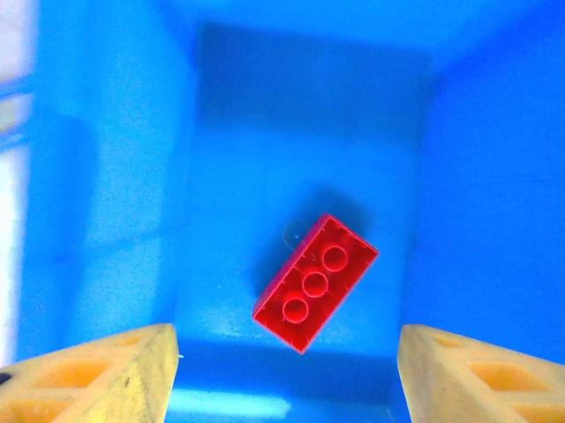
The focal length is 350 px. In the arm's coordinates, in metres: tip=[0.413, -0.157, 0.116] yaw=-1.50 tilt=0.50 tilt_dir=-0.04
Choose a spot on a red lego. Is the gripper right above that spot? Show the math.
Red lego: at (327, 264)
Spot straight below the gripper: (278, 264)
Gap right in the picture ≈ 0.024 m
Gap up in the picture ≈ 0.001 m
Picture right, in the arm's axes = (cos(yaw), sin(yaw)) = (cos(-1.50), sin(-1.50)) = (0.071, -0.997)
Picture up, in the arm's axes = (-sin(yaw), cos(yaw)) = (0.997, 0.071)
Move = gap right × picture right + gap up × picture up = 0.024 × (0.071, -0.997) + 0.001 × (0.997, 0.071) = (0.003, -0.024) m
Goal = tip + move = (0.413, -0.157) + (0.003, -0.024) = (0.416, -0.181) m
Length of the move = √(0.003² + (-0.024)²) = 0.024 m
Lined up (within 0.02 m)? 0.024 ≥ 0.02, so no
